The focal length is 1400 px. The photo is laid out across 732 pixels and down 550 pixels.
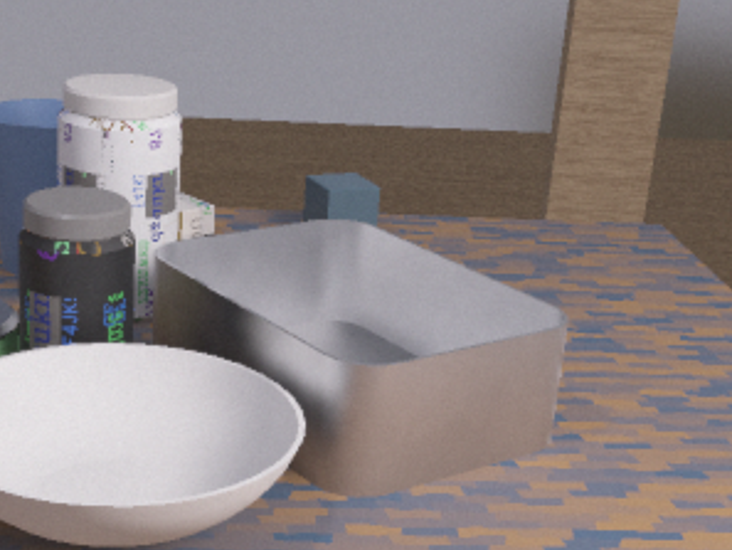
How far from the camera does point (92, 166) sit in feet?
2.775

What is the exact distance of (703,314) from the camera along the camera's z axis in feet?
3.255

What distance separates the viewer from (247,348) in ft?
2.395

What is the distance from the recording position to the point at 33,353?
71.1 centimetres

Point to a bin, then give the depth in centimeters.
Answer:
[370, 321], 89.9 centimeters

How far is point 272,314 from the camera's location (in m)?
0.885

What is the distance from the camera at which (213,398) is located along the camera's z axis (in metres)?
0.718

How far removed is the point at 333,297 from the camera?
908 mm
